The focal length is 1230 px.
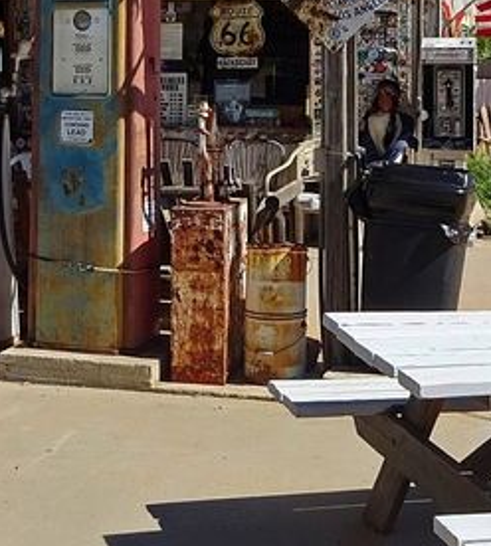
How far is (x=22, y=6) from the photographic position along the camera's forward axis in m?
9.77

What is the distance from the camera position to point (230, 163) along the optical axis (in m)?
9.99

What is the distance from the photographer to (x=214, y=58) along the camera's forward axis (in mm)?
9910

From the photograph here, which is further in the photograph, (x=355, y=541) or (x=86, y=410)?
(x=86, y=410)

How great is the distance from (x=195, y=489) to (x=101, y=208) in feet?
6.32

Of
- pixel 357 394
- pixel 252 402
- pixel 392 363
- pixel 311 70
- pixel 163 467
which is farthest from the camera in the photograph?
pixel 311 70

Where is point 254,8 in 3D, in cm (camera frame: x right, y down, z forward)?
(7, -211, 972)

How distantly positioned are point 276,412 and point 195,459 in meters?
0.80

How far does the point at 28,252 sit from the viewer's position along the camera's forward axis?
6762 mm

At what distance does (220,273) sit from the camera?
6.23 metres

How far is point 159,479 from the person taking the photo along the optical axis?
5.07 m

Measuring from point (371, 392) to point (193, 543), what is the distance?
82 centimetres

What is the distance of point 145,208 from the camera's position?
21.4 ft

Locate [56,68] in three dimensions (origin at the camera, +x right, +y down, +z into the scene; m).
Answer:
(-1.00, -1.09, 6.42)

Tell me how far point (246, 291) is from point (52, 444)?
4.55ft

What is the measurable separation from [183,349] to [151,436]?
0.79 metres

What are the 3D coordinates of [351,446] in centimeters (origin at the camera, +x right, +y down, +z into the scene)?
(46, 76, 555)

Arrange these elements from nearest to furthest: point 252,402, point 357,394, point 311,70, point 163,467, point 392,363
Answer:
point 392,363, point 357,394, point 163,467, point 252,402, point 311,70

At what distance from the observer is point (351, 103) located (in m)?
6.36

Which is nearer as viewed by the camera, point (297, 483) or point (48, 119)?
point (297, 483)

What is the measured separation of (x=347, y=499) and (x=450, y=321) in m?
0.90

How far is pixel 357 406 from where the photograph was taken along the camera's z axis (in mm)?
4293

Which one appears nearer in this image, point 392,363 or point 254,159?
point 392,363
